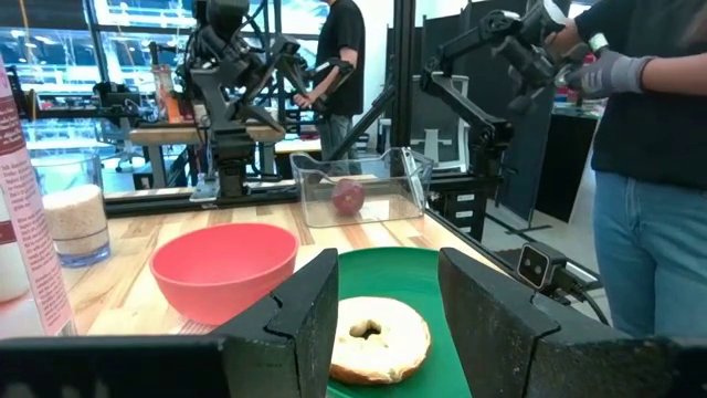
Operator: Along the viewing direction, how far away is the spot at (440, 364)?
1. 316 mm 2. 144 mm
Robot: 1.
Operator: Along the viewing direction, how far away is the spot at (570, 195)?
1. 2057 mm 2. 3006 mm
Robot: 2.
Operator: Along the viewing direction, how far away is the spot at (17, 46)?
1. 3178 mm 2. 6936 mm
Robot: 1.
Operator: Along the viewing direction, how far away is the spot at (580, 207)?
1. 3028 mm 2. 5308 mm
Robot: 1.
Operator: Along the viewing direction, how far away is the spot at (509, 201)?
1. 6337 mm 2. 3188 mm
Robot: 2.
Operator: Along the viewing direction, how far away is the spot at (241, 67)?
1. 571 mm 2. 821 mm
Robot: 1.
